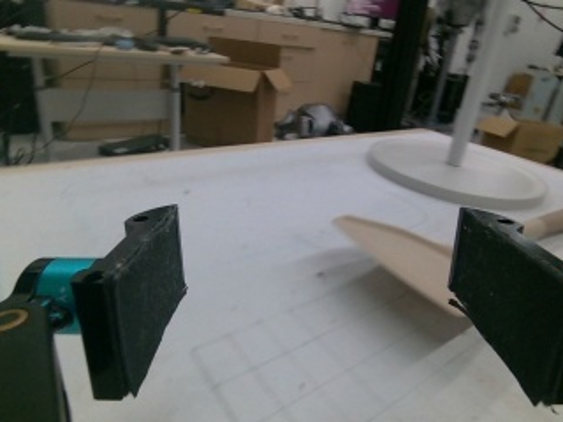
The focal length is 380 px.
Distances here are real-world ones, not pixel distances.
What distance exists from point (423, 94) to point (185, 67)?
238.6cm

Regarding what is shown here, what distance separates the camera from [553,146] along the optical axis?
273.0cm

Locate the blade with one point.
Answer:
(403,255)

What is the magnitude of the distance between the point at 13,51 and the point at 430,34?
3.353 meters

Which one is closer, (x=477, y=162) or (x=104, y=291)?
(x=104, y=291)

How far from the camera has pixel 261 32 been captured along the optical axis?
2801 millimetres

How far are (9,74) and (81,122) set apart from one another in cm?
47.9

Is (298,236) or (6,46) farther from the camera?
(6,46)

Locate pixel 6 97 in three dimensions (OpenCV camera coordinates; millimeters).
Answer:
(-1649, -680, 2261)

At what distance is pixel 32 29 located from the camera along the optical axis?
4.805 feet

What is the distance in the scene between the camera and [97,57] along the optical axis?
131.8cm

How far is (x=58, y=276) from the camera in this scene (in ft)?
0.244

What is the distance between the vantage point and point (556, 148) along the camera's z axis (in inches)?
107.99

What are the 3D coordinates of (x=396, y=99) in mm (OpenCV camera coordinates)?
(459, -445, 1521)

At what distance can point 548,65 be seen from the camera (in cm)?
347.5

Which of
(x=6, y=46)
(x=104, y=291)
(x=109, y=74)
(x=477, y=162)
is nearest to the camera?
(x=104, y=291)

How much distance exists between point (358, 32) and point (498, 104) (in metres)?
1.704

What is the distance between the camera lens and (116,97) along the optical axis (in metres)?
1.806
